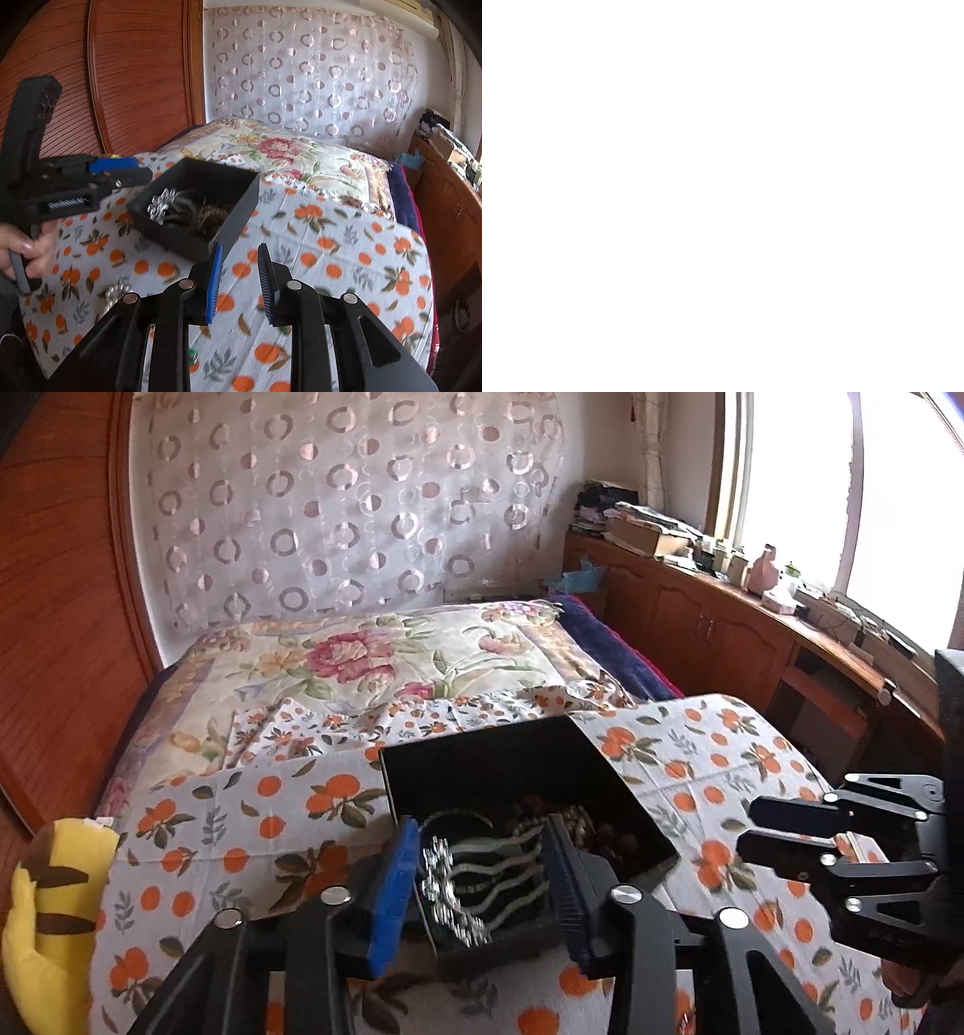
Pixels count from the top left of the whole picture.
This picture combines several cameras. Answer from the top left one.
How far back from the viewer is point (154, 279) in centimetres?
18.4

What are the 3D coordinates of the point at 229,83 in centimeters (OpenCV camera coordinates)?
(-12.4, -141.6, 185.7)

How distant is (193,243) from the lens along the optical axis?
16.5 cm

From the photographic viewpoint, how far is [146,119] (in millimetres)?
915

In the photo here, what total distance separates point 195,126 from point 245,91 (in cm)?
98.3

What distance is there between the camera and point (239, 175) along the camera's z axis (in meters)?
0.250

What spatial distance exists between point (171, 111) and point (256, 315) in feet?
4.157

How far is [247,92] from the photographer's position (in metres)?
1.859

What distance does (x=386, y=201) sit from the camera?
2.276ft

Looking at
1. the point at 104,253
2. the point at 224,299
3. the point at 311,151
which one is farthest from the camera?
the point at 311,151

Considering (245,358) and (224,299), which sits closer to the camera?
(245,358)

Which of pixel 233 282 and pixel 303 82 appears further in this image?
pixel 303 82

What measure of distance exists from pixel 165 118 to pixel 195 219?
110.1cm

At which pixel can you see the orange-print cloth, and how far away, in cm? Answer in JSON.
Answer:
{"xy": [331, 256], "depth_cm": 20.2}

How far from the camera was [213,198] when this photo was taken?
0.906 feet

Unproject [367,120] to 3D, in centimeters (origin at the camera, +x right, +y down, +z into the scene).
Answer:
(131.2, -85.2, 143.6)

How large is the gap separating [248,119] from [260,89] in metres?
0.419

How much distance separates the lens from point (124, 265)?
194 mm
